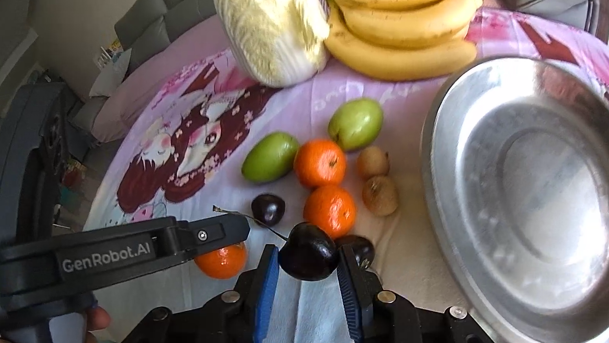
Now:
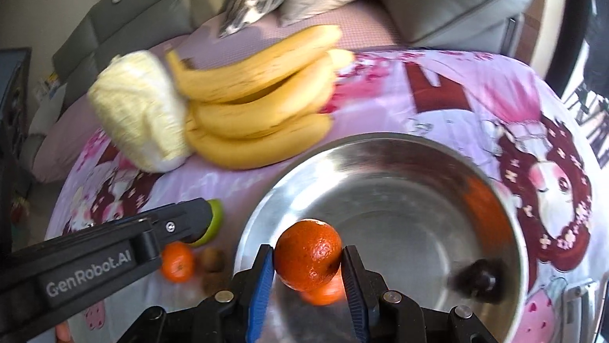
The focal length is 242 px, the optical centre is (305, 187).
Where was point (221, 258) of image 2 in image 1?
[387, 161]
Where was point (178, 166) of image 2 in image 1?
[307, 78]
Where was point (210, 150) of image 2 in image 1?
[358, 55]
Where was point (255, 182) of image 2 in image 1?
[412, 92]
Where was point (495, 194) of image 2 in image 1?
out of view
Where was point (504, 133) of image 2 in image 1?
[606, 91]
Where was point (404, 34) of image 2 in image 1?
out of view
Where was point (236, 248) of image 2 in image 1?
[425, 137]
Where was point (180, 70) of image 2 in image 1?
out of view
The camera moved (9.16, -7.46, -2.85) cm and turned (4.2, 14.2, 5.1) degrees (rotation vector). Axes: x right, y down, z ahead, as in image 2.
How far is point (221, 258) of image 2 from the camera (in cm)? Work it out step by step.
Same point in image 1: (387, 161)
Lens distortion: too large to triangulate
Depth by eye ≈ 20.6 cm
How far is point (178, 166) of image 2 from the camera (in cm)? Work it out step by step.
Same point in image 1: (307, 78)
Lens distortion: too large to triangulate
Depth by eye ≈ 28.9 cm
